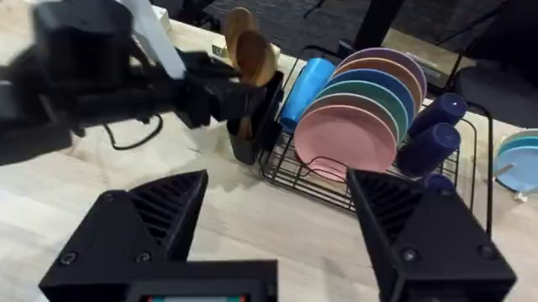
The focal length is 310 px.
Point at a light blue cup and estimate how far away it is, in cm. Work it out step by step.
Position in the image: (314, 75)
Edges: (282, 125), (325, 59)
Span in pixels = √((325 − 282)² + (125 − 59)²) = 79 px
Physical span ≈ 16.0 cm
Distance from the camera = focal length × physical span ÷ span in pixels = 310 × 16.0 ÷ 79 = 62.8 cm
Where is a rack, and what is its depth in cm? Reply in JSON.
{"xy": [287, 173], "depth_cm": 59.9}
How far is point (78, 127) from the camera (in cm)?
28.6
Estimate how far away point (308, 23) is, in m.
2.104
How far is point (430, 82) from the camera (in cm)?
190.4
